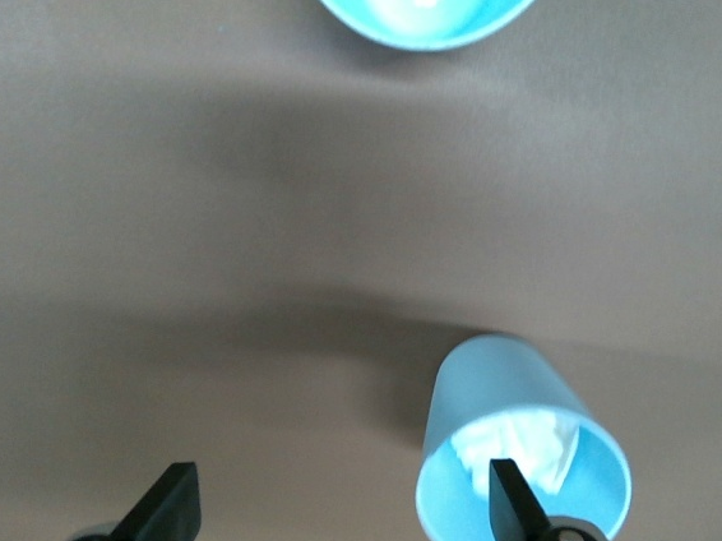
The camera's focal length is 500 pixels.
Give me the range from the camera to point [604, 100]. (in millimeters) Depth: 207 mm.
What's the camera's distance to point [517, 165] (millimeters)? Somewhere near 219 mm.
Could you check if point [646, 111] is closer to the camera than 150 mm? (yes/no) No.
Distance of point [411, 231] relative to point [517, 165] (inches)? 2 in or so.
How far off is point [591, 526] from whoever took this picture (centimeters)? That's 12 cm.
